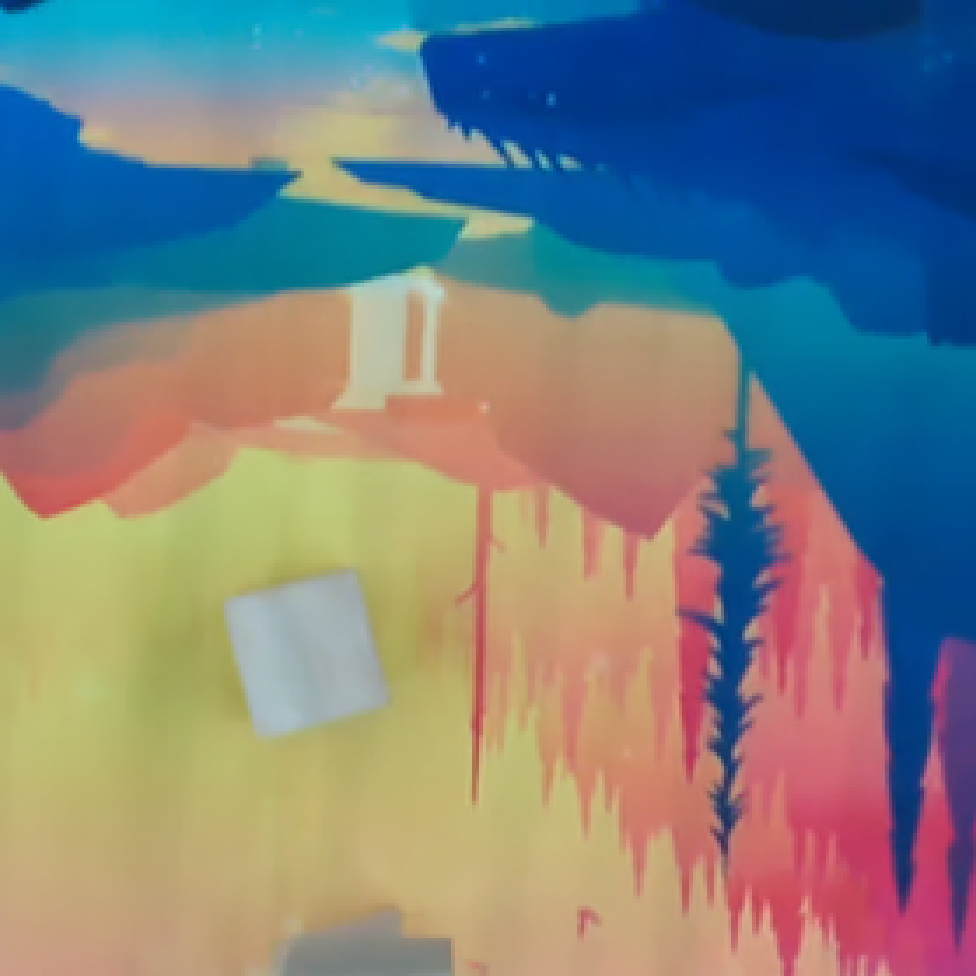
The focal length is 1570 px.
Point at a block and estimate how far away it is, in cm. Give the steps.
Position in the image: (302, 631)
Endpoints: (290, 586), (324, 722)
Size in pixels = √((324 − 290)² + (722 − 586)²) = 140 px
Actual size ≈ 2.9 cm
Depth = focal length × actual size ÷ size in pixels = 1570 × 2.9 ÷ 140 = 32.5 cm
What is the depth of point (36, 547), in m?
0.354
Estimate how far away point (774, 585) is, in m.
0.363
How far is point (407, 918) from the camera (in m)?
0.364
